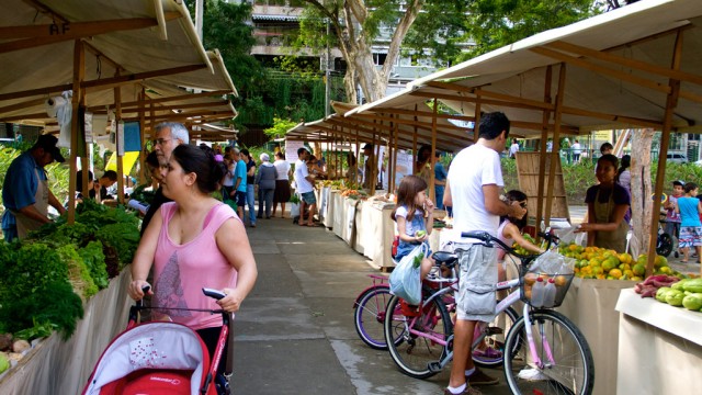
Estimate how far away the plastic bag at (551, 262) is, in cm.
479.3
